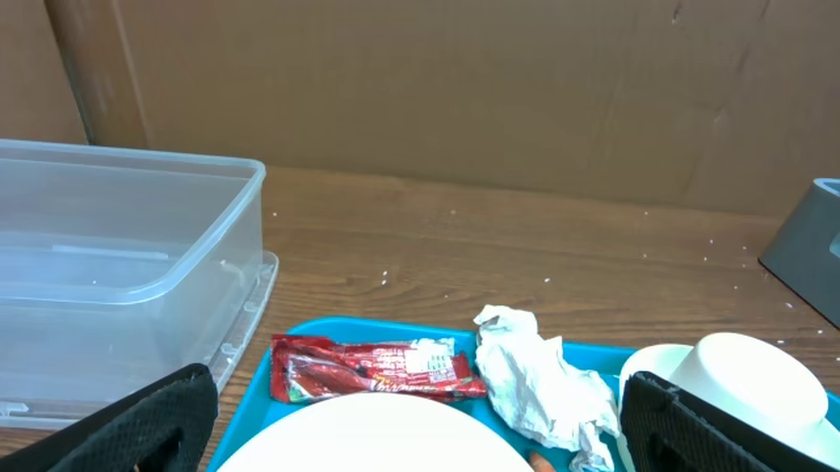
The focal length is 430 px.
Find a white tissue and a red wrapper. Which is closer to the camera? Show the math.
White tissue: pixel (553, 400), depth ~ 24.6 cm
Red wrapper: pixel (322, 369), depth ~ 28.0 cm
Comparison: 24.6 < 28.0
Answer: white tissue
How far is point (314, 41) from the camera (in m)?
0.537
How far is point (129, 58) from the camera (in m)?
0.577
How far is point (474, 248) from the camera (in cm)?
46.9
